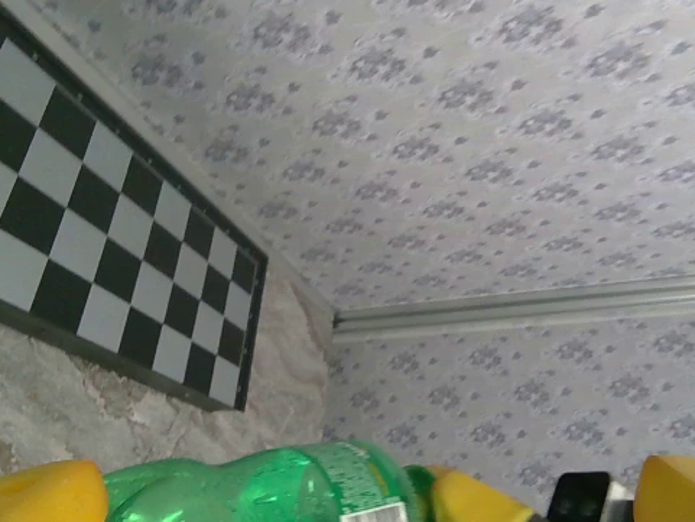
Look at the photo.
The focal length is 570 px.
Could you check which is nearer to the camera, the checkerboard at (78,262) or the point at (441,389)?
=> That would be the checkerboard at (78,262).
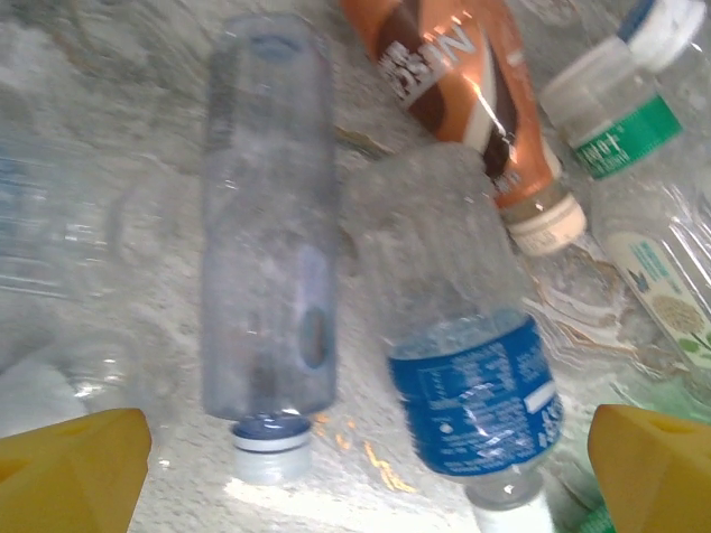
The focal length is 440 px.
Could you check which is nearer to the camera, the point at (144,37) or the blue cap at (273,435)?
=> That would be the blue cap at (273,435).
